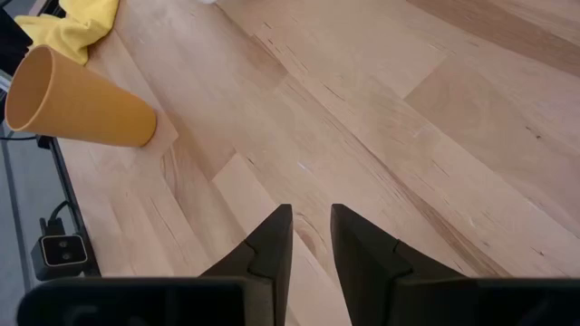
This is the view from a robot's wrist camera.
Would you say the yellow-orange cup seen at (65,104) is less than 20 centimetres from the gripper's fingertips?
No.
